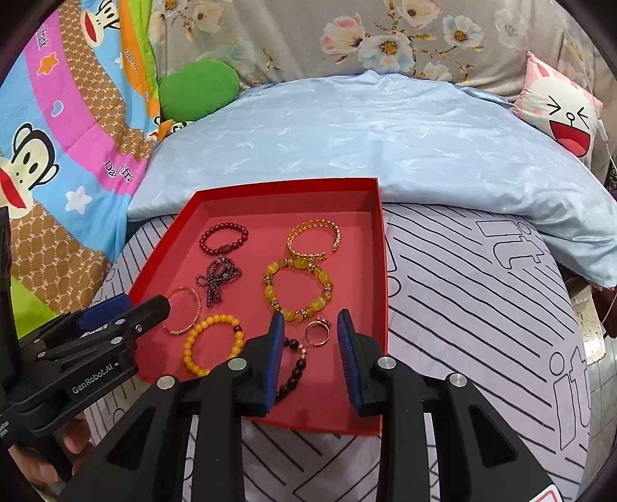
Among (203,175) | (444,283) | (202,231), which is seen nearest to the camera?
(444,283)

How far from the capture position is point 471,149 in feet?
1.014

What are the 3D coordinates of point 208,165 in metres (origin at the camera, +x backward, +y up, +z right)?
(-0.369, 0.165, -0.176)

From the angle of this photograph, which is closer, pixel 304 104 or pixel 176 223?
pixel 176 223

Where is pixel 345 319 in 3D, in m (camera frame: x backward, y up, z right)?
(-0.110, -0.028, 0.017)

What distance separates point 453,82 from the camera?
2.109ft

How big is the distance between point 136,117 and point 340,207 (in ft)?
2.214

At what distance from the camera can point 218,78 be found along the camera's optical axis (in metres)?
0.687

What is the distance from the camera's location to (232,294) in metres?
0.234

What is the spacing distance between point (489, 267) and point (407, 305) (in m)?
0.110

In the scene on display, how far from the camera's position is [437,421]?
0.061m

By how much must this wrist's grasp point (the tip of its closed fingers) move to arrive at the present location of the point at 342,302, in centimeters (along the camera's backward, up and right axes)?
(-7.9, -0.1, 2.8)

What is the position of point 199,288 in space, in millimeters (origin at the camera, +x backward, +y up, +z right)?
(-245, -32, -122)

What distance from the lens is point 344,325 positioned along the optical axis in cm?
10.7

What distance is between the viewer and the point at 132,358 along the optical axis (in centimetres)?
8.8

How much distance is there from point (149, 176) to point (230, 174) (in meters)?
0.239

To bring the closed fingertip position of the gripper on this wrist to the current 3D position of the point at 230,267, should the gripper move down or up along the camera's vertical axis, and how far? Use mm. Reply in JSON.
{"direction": "up", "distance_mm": 28}

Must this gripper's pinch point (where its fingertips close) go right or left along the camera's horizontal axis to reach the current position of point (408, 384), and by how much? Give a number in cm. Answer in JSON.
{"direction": "right", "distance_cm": 3.1}

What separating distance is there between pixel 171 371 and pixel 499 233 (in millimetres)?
397

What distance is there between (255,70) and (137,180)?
728 millimetres

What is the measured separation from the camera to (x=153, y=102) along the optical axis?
56.9 centimetres

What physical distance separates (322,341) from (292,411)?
0.062 meters

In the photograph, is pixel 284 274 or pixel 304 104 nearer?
pixel 284 274

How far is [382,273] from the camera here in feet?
0.579

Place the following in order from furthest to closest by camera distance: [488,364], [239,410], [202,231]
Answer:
1. [202,231]
2. [488,364]
3. [239,410]

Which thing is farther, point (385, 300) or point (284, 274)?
point (284, 274)

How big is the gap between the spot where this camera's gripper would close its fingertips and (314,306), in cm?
7.4
